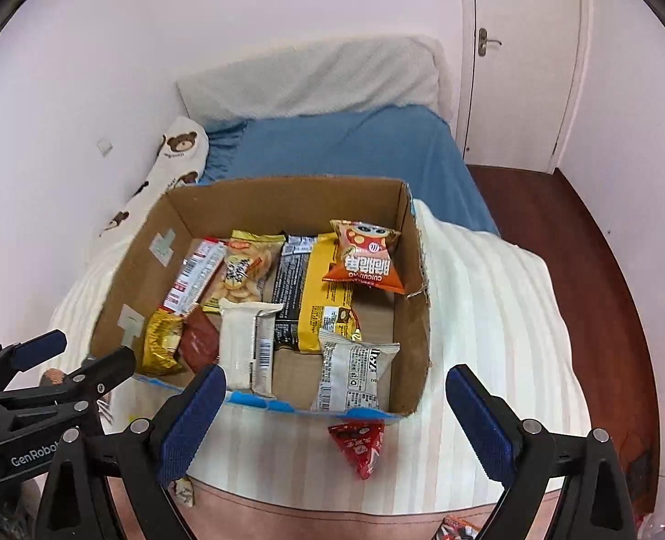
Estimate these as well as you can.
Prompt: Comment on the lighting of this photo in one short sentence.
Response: The room is brightly and fairly evenly lit.

Prompt: Identify the one closer to the camera: the red triangular packet at <360, 445> or the cream striped blanket at <487, 306>.
Response: red triangular packet

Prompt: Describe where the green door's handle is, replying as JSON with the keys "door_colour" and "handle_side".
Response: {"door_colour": "white, not green", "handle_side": "left"}

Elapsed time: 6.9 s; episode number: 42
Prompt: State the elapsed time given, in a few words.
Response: 6.9 s

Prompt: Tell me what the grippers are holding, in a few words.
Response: Nothing; they are empty.

